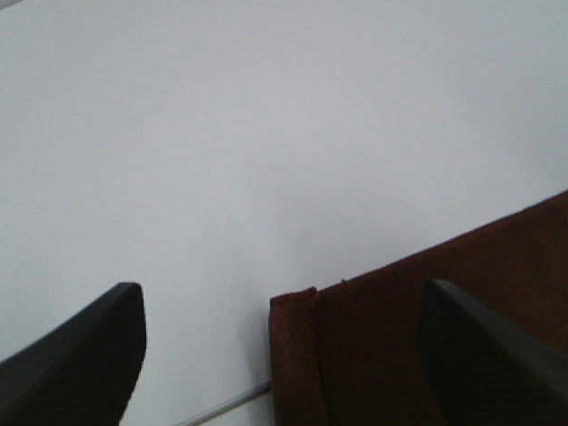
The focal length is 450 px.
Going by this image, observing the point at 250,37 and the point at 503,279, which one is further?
the point at 250,37

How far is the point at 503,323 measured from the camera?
96mm

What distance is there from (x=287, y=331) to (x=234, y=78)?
0.223 m

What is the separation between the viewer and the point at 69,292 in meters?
0.269

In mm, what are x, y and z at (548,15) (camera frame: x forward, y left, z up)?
(313, -184, 138)

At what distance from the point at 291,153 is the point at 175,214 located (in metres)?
0.085

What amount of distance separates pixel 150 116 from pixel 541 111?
0.274 meters

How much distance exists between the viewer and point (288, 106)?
12.76 inches

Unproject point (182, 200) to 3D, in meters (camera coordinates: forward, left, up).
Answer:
(0.293, 0.066, 0.008)

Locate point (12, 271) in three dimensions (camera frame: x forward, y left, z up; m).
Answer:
(0.291, 0.173, -0.037)

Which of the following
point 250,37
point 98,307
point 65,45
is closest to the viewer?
point 98,307

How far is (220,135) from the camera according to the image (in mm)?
323

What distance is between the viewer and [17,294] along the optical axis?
278mm

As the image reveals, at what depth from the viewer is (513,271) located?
0.699 ft

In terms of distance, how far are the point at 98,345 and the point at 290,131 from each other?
0.769 ft

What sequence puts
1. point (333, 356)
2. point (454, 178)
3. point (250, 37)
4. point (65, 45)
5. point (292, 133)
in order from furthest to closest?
point (65, 45) > point (250, 37) > point (292, 133) > point (454, 178) > point (333, 356)

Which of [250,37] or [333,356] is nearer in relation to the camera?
[333,356]

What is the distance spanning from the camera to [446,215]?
0.239 metres

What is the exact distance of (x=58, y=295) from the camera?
27.0 centimetres

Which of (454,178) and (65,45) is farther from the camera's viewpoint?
(65,45)

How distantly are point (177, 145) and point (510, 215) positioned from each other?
0.221 m

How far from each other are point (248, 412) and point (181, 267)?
91mm

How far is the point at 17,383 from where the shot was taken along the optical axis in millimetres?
73
